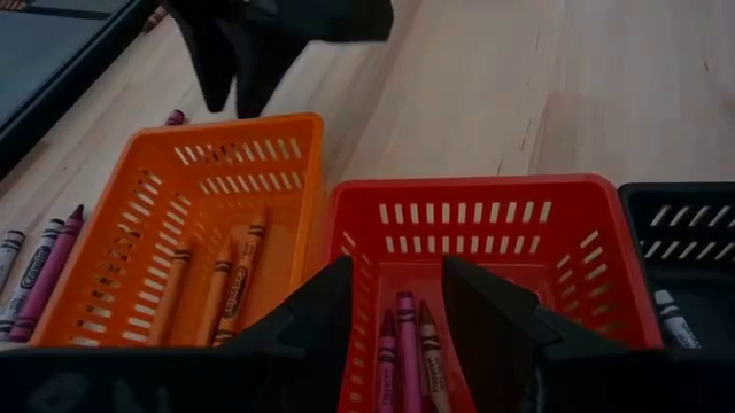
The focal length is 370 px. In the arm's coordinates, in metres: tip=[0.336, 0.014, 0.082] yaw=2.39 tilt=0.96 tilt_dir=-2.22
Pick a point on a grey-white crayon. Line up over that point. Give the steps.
Grey-white crayon: pixel (26, 282)
Where the gripper would land: (417, 344)
Error right in the image ≈ -0.238 m
Error up in the image ≈ 0.046 m
Image right, in the arm's axes = (cos(yaw), sin(yaw)) = (cos(2.39), sin(2.39)) = (-0.731, 0.683)
Image up, in the arm's axes = (-sin(yaw), cos(yaw)) = (-0.683, -0.731)
Move = error right · image right + error up · image up = -0.238 · (-0.731, 0.683) + 0.046 · (-0.683, -0.731) = (0.143, -0.196) m
New position = tip + move = (0.336, 0.014) + (0.143, -0.196) = (0.479, -0.182) m
Length of the move = √(0.143² + (-0.196)²) = 0.243 m
Lined up before the move (within 0.02 m)? 0.243 ≥ 0.02, so no
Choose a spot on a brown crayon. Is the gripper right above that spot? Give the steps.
Brown crayon: pixel (182, 252)
Where the gripper would land: (417, 344)
Error right in the image ≈ -0.133 m
Error up in the image ≈ 0.055 m
Image right, in the arm's axes = (cos(yaw), sin(yaw)) = (cos(2.39), sin(2.39)) = (-0.731, 0.683)
Image up, in the arm's axes = (-sin(yaw), cos(yaw)) = (-0.683, -0.731)
Move = error right · image right + error up · image up = -0.133 · (-0.731, 0.683) + 0.055 · (-0.683, -0.731) = (0.060, -0.131) m
New position = tip + move = (0.336, 0.014) + (0.060, -0.131) = (0.396, -0.117) m
Length of the move = √(0.060² + (-0.131)²) = 0.144 m
Lined up (within 0.02 m)? 0.144 ≥ 0.02, so no
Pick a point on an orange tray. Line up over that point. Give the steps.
Orange tray: pixel (200, 172)
Where the gripper would land: (417, 344)
Error right in the image ≈ -0.122 m
Error up in the image ≈ 0.098 m
Image right, in the arm's axes = (cos(yaw), sin(yaw)) = (cos(2.39), sin(2.39)) = (-0.731, 0.683)
Image up, in the arm's axes = (-sin(yaw), cos(yaw)) = (-0.683, -0.731)
Move = error right · image right + error up · image up = -0.122 · (-0.731, 0.683) + 0.098 · (-0.683, -0.731) = (0.022, -0.155) m
New position = tip + move = (0.336, 0.014) + (0.022, -0.155) = (0.358, -0.141) m
Length of the move = √(0.022² + (-0.155)²) = 0.157 m
Lined up before the move (within 0.02 m)? 0.157 ≥ 0.02, so no
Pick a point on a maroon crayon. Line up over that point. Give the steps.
Maroon crayon: pixel (31, 311)
Where the gripper would land: (417, 344)
Error right in the image ≈ -0.226 m
Error up in the image ≈ 0.028 m
Image right, in the arm's axes = (cos(yaw), sin(yaw)) = (cos(2.39), sin(2.39)) = (-0.731, 0.683)
Image up, in the arm's axes = (-sin(yaw), cos(yaw)) = (-0.683, -0.731)
Move = error right · image right + error up · image up = -0.226 · (-0.731, 0.683) + 0.028 · (-0.683, -0.731) = (0.146, -0.175) m
New position = tip + move = (0.336, 0.014) + (0.146, -0.175) = (0.482, -0.161) m
Length of the move = √(0.146² + (-0.175)²) = 0.228 m
Lined up before the move (within 0.02 m)? 0.228 ≥ 0.02, so no
